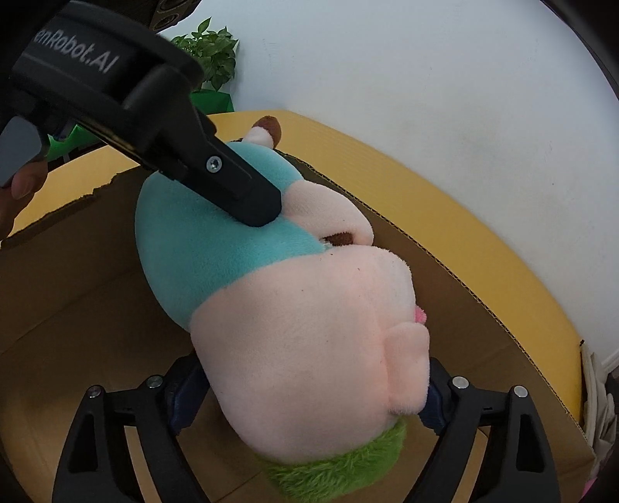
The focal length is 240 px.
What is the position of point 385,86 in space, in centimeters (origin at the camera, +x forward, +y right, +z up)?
(42.4, 18.9, 43.0)

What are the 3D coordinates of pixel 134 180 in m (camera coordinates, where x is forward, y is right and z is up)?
(0.092, -0.088, 0.044)

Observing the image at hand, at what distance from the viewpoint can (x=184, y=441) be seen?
0.242ft

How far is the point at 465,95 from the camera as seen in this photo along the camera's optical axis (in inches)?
12.37

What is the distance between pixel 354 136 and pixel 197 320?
628 mm

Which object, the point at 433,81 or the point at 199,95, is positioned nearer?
the point at 433,81

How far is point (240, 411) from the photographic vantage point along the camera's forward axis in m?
0.060

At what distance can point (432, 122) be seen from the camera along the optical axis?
402 millimetres

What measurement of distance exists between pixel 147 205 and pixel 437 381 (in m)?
0.126

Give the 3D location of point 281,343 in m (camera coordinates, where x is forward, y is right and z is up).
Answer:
(0.061, -0.007, -0.020)

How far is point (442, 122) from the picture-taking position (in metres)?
0.385

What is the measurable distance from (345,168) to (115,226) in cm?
30.5

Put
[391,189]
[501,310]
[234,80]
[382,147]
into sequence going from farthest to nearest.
[234,80] → [382,147] → [391,189] → [501,310]

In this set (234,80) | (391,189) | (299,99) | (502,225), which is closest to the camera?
(391,189)

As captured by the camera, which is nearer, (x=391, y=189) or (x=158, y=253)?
(x=158, y=253)

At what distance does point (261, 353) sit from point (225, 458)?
0.065m

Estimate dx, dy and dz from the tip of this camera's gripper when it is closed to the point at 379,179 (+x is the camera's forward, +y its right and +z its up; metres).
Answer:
(0.205, 0.110, 0.169)

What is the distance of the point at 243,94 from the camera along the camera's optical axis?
28.44 inches

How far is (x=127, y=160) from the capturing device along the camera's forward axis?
0.736 ft

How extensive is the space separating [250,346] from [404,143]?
0.576 meters

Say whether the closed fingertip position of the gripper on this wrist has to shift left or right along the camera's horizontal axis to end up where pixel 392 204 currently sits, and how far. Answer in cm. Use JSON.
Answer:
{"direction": "right", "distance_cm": 10.9}

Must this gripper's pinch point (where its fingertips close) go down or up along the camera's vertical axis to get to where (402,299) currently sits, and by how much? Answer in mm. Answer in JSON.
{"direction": "up", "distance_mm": 26}

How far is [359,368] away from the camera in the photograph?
62 mm

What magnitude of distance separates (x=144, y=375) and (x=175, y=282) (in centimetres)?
6.3

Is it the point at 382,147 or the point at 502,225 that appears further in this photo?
the point at 382,147

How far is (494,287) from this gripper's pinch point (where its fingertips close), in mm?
243

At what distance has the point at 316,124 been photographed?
49.8cm
